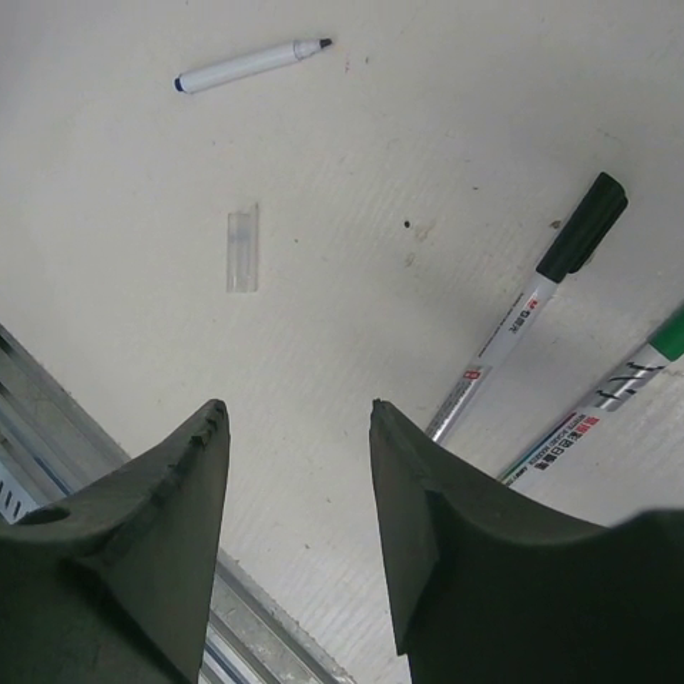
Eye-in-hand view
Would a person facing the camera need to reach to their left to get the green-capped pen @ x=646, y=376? Yes
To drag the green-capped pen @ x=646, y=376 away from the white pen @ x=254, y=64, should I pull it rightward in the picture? Yes
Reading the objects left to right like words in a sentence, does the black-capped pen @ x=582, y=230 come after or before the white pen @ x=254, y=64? After
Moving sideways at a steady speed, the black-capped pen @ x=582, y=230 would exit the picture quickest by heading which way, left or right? Right
